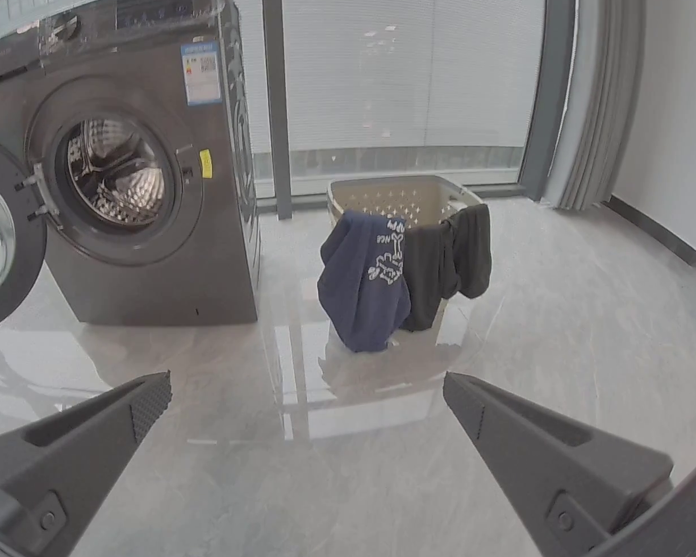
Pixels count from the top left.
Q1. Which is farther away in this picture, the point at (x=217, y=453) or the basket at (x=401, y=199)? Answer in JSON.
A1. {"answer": "basket at (x=401, y=199)"}

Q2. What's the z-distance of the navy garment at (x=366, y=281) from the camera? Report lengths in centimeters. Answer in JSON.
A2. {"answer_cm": 64.7}

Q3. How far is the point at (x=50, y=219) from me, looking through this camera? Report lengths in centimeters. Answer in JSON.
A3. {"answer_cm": 48.9}

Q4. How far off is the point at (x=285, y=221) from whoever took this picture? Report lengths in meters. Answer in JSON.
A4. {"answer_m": 1.324}

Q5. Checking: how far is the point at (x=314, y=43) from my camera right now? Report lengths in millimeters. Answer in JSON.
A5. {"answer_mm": 1001}

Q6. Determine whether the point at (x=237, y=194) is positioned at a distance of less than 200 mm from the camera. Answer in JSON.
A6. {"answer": false}

